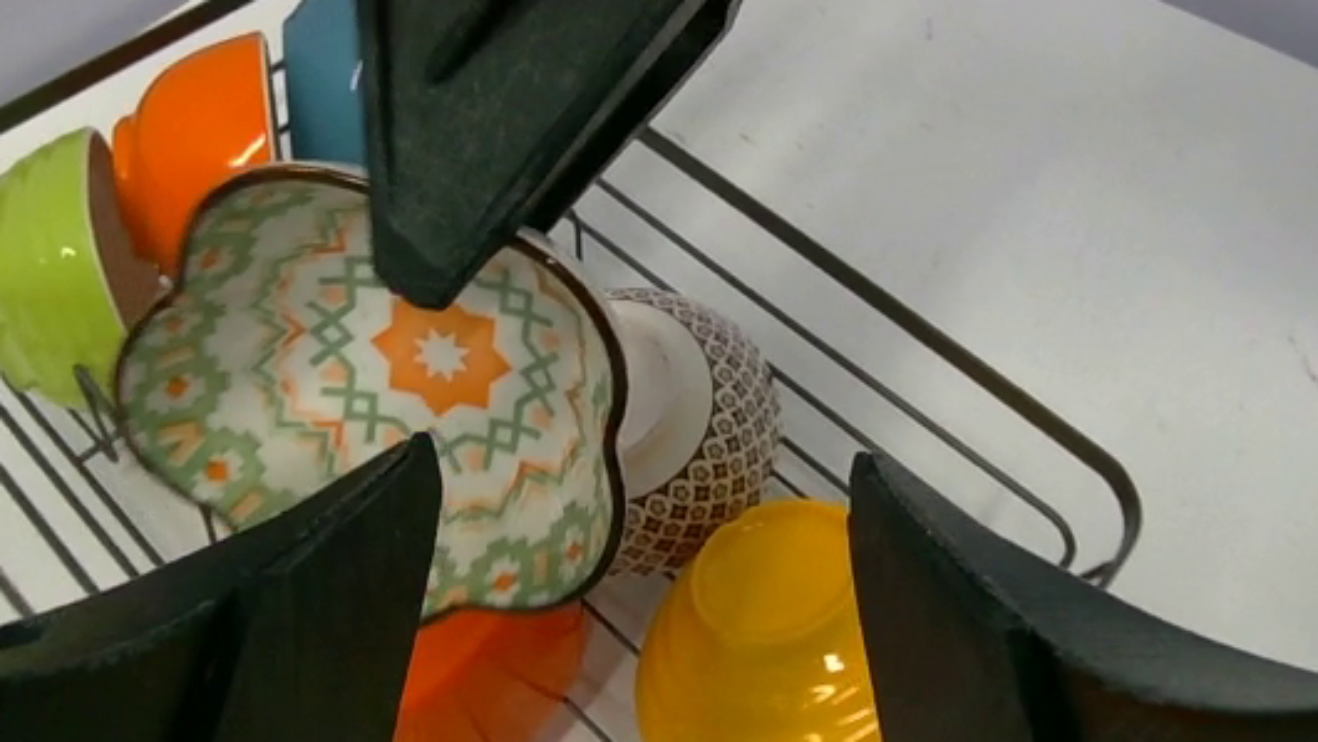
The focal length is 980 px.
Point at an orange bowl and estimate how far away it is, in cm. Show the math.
Location: (202, 150)
Opposite edges: (122, 217), (267, 61)
Size in the image = √((267 - 122)² + (217 - 61)²) = 213 px
Real size ≈ 7.8 cm
Distance from the camera = focal length · real size / size in the image = 980 · 7.8 / 213 = 35.9 cm
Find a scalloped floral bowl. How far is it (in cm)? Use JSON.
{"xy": [376, 400], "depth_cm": 18.3}
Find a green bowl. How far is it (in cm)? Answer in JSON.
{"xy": [33, 259], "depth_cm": 32.5}
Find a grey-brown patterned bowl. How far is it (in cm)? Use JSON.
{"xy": [726, 418], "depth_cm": 34.4}
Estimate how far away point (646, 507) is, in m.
0.34
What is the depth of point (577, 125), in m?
0.15
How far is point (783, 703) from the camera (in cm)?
27.6
